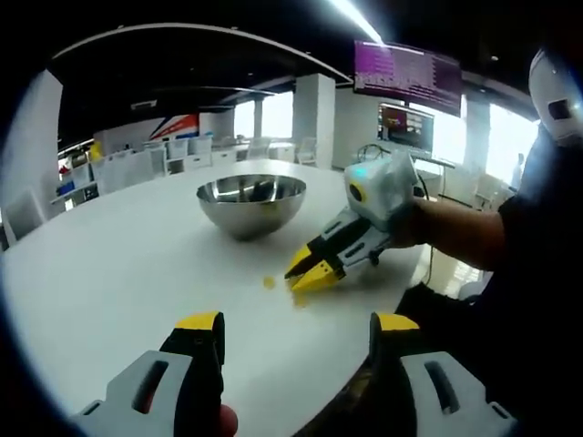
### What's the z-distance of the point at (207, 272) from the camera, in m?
roughly 0.249 metres

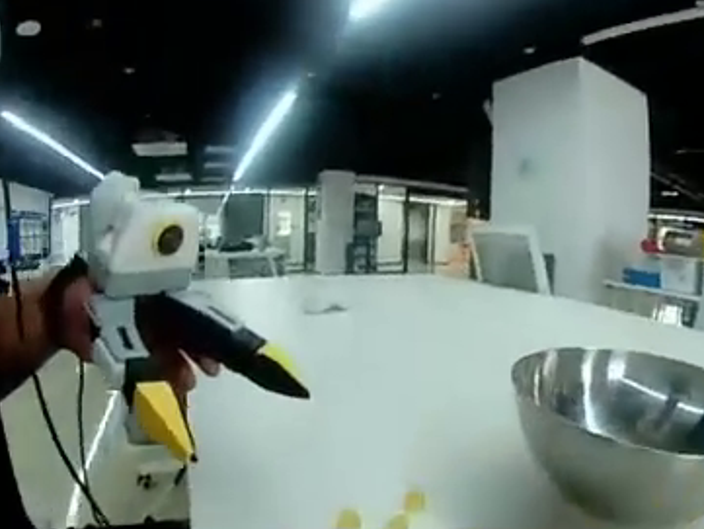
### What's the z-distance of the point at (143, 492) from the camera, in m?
roughly 1.237 metres

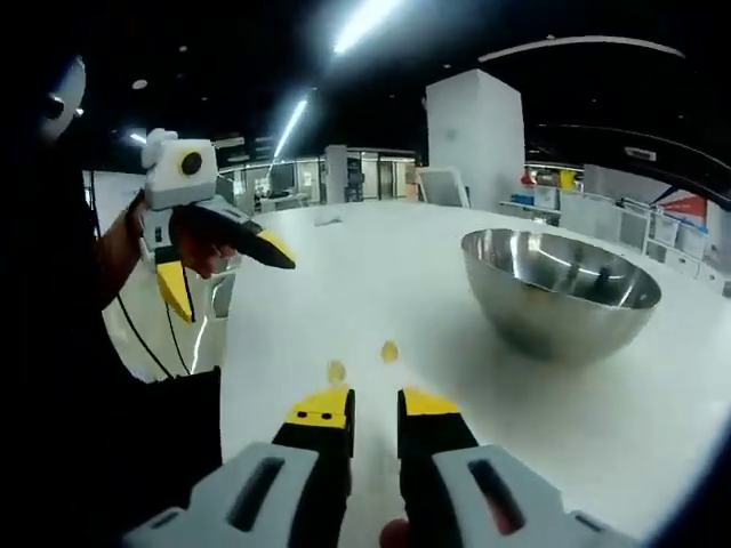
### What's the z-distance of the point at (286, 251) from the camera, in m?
roughly 0.207 metres

